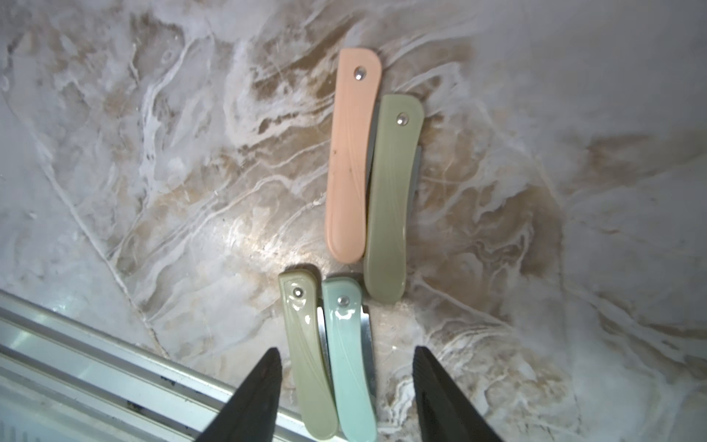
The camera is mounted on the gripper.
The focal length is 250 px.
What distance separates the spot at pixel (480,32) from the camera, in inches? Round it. Along the camera's viewing axis, the spot at pixel (480,32) is 5 in out.
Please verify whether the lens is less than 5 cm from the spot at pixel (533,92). no
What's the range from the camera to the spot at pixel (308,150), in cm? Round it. From the lens, the spot at pixel (308,150) is about 14 cm away.
